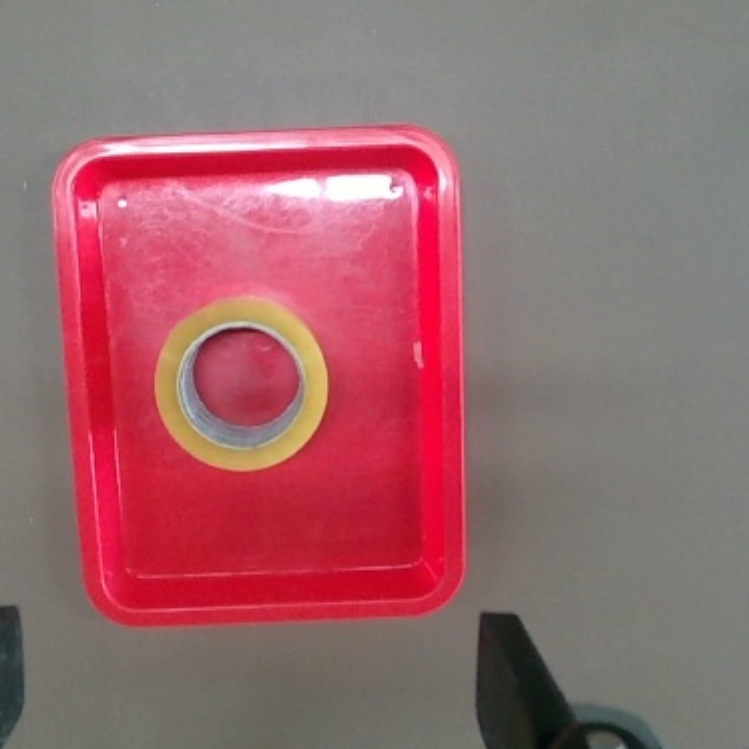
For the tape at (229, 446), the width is 11.1 cm.
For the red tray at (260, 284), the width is 26.5 cm.
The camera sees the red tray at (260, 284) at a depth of 54.3 cm.
